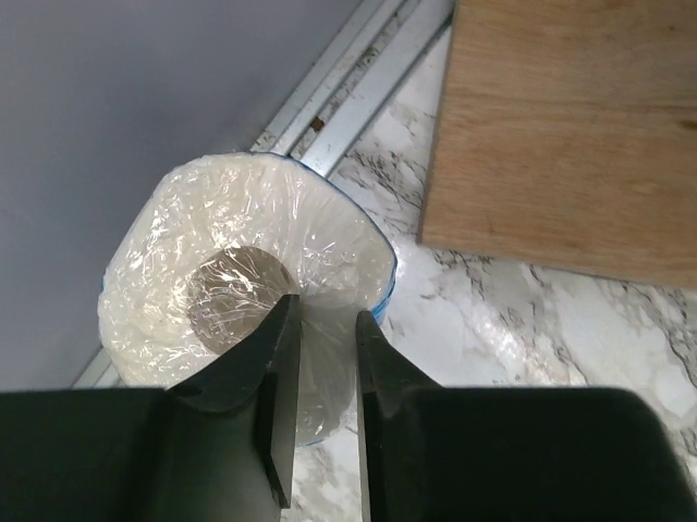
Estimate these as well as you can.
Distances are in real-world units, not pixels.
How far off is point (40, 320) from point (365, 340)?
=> Roughly 188 mm.
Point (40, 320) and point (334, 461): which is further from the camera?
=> Point (334, 461).
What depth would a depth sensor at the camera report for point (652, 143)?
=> Roughly 246 mm.
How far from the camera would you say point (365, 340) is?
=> Roughly 110 mm.
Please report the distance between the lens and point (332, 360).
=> Roughly 141 mm.
